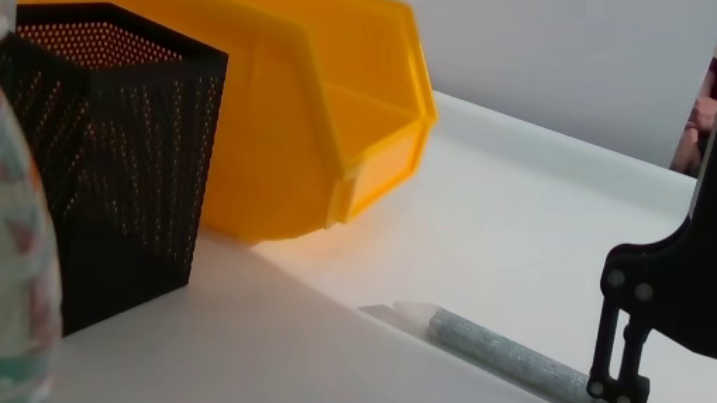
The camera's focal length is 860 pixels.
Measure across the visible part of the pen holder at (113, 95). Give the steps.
Actual size ≈ 12.8 cm
Edges: (92, 5), (172, 290)
Size in the image = √((172 − 92)² + (290 − 5)²) = 296 px
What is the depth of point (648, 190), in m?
0.69
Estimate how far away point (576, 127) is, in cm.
81.7
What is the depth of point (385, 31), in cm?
50.5
